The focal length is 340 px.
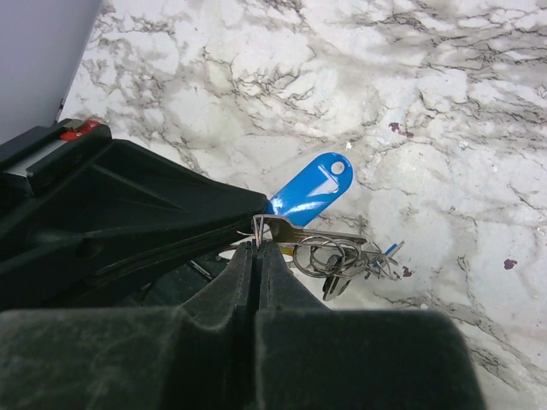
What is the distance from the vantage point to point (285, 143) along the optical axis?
366 millimetres

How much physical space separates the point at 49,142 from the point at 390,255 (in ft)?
0.893

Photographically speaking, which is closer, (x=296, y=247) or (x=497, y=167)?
(x=296, y=247)

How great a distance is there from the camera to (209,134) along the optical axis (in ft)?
1.358

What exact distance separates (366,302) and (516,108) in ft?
0.691

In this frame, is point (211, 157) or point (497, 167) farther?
point (211, 157)

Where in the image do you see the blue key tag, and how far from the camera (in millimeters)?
(312,192), 157 millimeters

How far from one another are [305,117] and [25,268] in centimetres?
30.1

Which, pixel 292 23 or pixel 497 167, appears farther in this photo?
pixel 292 23

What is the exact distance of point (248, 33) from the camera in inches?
15.79

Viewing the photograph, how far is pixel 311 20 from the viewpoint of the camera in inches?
14.36

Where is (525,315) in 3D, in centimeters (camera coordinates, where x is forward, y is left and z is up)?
(26.0, -19.6, -8.5)

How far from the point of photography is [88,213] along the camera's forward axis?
0.461ft

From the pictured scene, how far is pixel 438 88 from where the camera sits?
30.2 cm

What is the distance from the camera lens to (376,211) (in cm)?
31.7

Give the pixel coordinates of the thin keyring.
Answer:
[319,274]

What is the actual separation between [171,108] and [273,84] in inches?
6.01

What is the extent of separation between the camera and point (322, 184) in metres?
0.157

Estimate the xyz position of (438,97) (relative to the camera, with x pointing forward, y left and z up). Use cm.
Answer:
(30.1, -14.7, 9.9)
